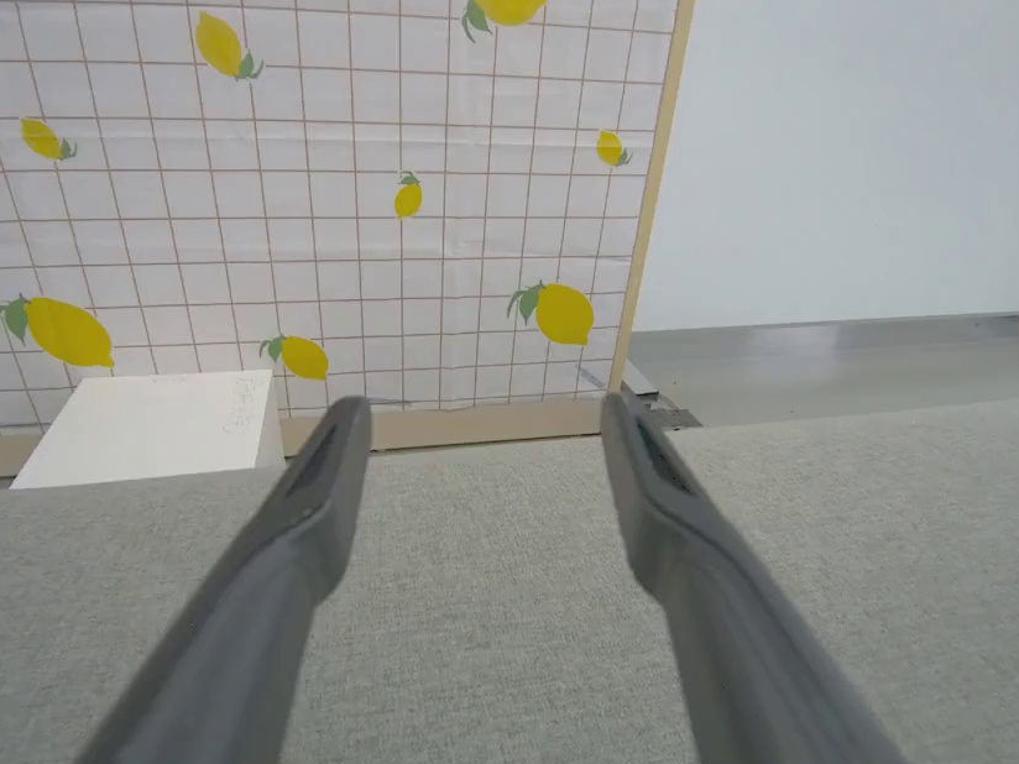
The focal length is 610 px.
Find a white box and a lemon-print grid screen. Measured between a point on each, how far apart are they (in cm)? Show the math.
White box: at (149, 432), depth ≈ 64.2 cm
Lemon-print grid screen: at (167, 172), depth ≈ 62.5 cm
Offset in the image plane ≈ 27.4 cm
Depth offset = 64.2 − 62.5 = 1.7 cm
Total distance = √(offset in the image plane² + depth offset²) = √(27.4² + 1.7²) = 27.5 cm
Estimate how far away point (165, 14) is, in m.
0.556
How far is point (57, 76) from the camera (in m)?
0.563
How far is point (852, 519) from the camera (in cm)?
24.4
